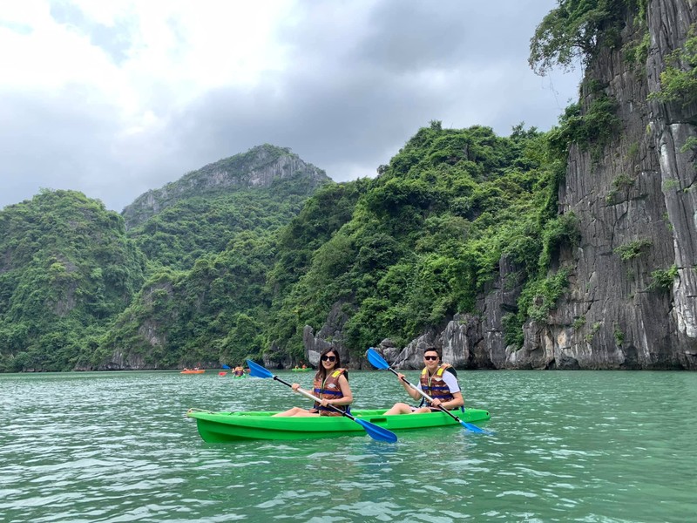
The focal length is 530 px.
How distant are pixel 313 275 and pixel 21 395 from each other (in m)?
34.5

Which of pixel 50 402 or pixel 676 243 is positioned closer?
pixel 50 402

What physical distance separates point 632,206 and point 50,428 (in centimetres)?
2545

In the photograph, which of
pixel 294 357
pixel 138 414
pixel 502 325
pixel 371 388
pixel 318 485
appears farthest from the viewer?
pixel 294 357

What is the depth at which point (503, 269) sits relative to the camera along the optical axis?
114 ft

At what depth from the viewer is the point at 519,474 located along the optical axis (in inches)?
220

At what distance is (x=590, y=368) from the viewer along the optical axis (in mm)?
26516

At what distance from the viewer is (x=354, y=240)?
170 feet

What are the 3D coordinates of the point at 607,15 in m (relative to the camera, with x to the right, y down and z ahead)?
(14.01, -13.31, 28.62)

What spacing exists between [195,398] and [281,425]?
9883 mm

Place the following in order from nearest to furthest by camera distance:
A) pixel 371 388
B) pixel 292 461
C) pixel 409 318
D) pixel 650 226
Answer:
pixel 292 461
pixel 371 388
pixel 650 226
pixel 409 318

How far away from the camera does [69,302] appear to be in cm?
7850

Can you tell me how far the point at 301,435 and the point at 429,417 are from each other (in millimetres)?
2310

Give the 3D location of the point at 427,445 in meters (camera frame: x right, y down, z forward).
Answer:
(1.14, 2.67, 7.67)

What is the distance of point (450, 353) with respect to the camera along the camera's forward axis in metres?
35.6

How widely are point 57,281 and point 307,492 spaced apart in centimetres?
8397

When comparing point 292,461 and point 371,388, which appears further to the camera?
point 371,388

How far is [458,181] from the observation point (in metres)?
53.6

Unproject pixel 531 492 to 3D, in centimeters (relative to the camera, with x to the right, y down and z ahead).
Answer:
(170, 213, 490)

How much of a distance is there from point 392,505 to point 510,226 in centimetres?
4031

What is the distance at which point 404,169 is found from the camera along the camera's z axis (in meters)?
62.4

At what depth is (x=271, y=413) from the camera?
9.09m

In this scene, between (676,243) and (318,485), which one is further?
(676,243)
